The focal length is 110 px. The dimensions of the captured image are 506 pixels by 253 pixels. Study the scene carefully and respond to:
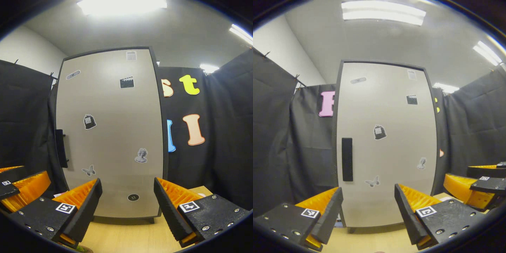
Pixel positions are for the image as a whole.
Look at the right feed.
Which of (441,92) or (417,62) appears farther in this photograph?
(417,62)

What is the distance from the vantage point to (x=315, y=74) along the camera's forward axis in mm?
2140

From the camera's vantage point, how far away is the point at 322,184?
793 mm

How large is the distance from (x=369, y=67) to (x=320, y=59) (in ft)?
8.256

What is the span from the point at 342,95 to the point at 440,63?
100.66 inches

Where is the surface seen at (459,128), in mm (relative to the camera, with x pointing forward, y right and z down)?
(900, 798, 19)

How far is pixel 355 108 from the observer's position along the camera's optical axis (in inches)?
14.30

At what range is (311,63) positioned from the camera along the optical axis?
75.40 inches

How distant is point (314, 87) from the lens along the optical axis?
3.646 ft

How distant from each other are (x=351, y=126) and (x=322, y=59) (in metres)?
2.709

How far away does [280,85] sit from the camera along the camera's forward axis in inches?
29.06

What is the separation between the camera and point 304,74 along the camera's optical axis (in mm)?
1693

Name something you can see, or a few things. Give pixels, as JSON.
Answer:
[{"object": "closed cabinet door", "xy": [385, 140]}, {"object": "table", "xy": [364, 242]}]

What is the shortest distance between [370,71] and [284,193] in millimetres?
1267

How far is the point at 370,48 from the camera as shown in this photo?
1.744m

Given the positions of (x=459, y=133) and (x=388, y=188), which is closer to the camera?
(x=388, y=188)

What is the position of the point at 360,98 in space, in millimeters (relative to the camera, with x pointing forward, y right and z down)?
(377, -65, -113)

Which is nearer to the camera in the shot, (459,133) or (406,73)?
(406,73)
